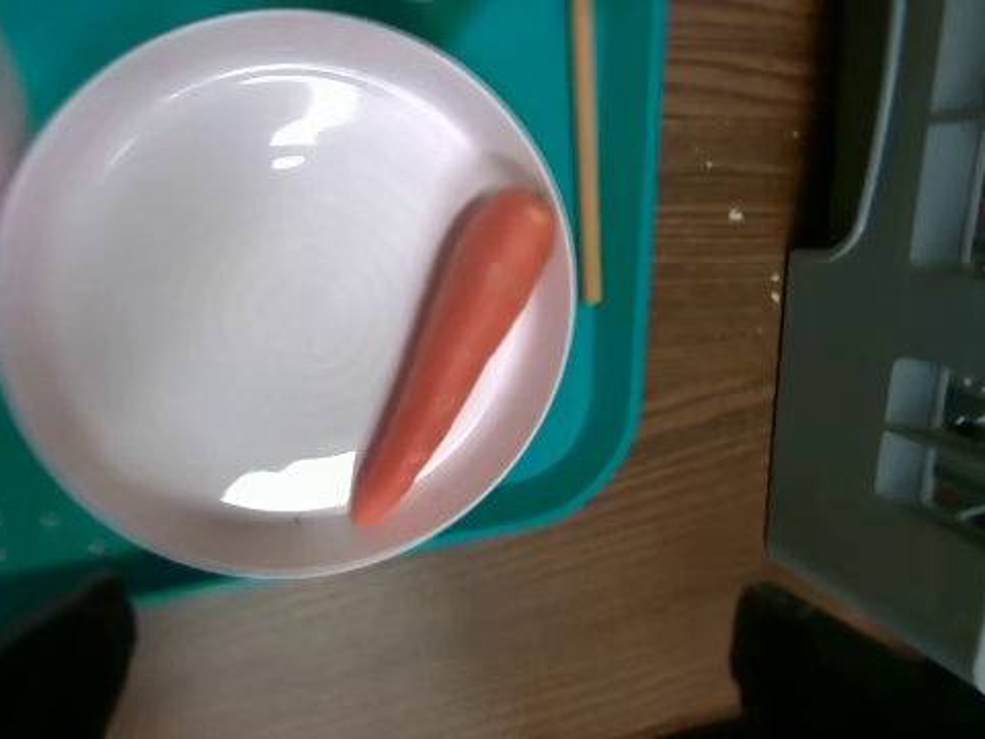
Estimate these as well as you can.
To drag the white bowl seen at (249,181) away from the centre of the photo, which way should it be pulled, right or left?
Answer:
Left.
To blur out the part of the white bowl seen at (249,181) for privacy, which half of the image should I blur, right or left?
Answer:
Left.
